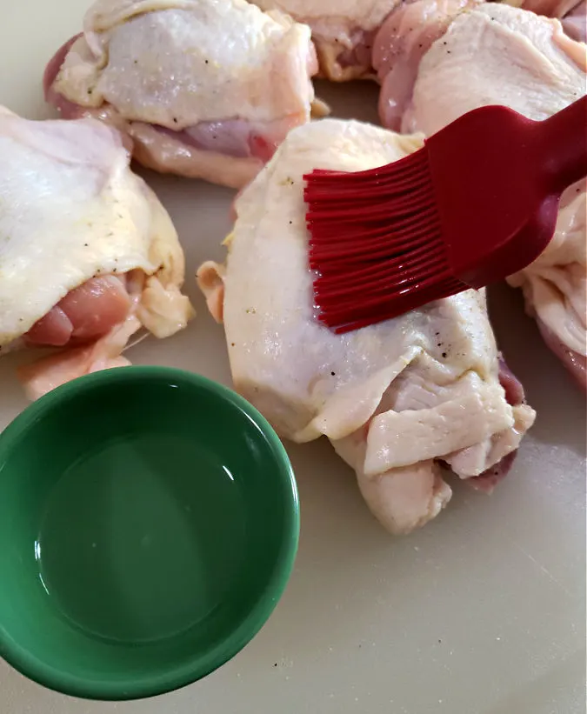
grip width for the brush bristle (inches): 1.8
